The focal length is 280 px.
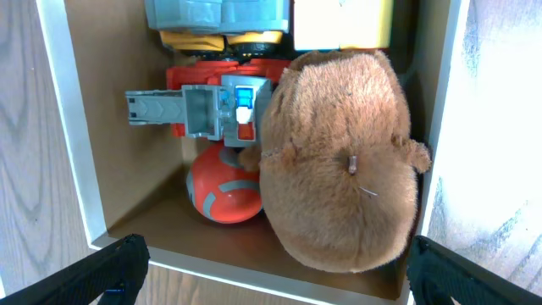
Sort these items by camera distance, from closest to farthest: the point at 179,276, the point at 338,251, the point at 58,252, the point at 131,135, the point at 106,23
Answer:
the point at 338,251
the point at 106,23
the point at 131,135
the point at 179,276
the point at 58,252

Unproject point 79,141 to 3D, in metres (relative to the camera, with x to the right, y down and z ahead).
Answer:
(-0.114, -0.006, 0.160)

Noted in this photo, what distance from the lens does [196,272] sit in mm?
154

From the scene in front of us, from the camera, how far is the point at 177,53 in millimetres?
228

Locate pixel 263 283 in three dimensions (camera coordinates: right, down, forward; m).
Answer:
(-0.005, 0.071, 0.149)

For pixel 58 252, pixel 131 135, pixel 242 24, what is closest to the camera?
pixel 242 24

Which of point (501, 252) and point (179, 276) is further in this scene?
point (179, 276)

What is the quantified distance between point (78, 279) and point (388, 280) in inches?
5.70

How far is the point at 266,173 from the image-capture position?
116 mm

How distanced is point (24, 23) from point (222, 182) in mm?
282

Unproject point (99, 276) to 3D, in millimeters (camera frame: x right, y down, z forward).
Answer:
(-46, 33, 72)

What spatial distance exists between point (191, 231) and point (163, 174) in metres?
0.069

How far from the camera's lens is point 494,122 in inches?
7.00

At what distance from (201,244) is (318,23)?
0.482ft

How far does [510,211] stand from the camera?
18.8cm

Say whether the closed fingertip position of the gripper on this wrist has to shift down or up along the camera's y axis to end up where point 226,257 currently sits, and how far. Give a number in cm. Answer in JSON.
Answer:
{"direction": "down", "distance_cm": 2.9}

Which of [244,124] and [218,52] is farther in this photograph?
[218,52]

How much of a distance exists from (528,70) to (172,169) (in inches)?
10.40

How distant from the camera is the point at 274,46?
0.581 feet

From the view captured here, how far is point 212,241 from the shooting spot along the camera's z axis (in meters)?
0.178

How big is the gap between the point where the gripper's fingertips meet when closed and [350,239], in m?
0.032

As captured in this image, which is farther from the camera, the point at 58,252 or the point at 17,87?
the point at 58,252

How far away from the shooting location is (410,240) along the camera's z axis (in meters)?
0.115

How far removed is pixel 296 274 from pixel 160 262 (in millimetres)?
80

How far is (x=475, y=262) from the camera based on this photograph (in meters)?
0.204

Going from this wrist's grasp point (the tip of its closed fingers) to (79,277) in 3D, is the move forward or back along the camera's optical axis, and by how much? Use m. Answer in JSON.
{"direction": "back", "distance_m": 0.030}

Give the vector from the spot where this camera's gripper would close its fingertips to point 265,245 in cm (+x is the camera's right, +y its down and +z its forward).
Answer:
(-0.4, 2.5, 7.9)
